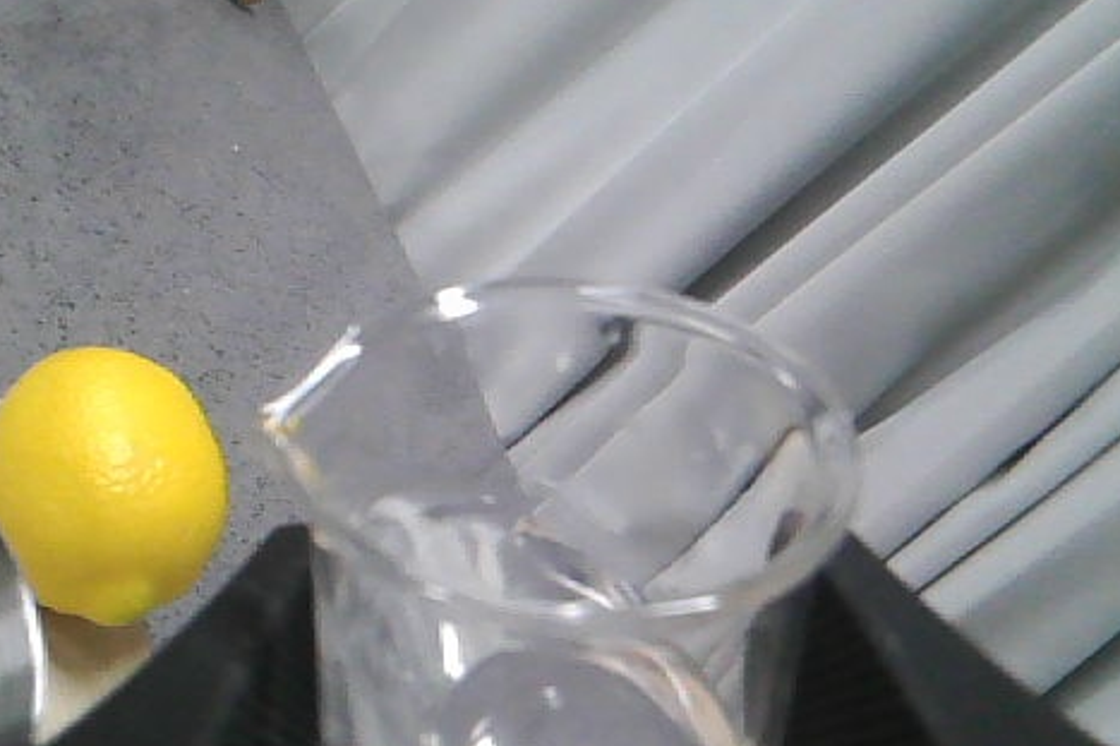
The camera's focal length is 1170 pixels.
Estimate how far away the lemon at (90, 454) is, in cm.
35.0
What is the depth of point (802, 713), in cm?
10.4
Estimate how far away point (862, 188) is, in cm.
61.2
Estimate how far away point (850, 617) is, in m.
0.093
